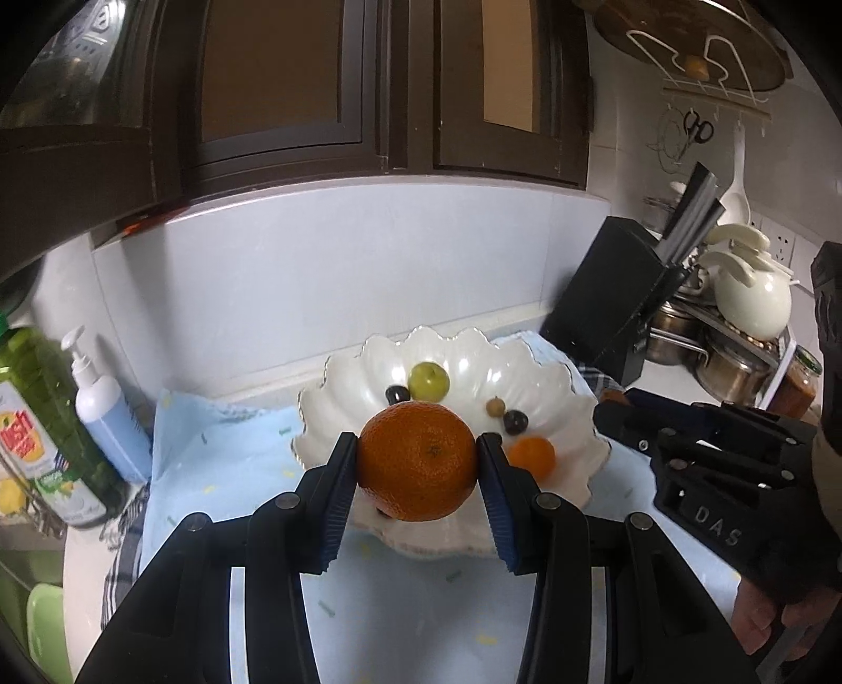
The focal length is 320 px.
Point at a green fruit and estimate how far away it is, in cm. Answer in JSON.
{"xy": [428, 381], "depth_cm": 34.9}
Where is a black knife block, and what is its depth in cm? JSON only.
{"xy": [605, 299], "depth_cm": 37.7}
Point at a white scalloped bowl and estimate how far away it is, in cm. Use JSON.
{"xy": [548, 378], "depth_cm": 34.0}
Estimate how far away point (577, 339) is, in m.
0.44
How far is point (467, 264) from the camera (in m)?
0.41
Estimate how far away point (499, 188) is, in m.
0.37
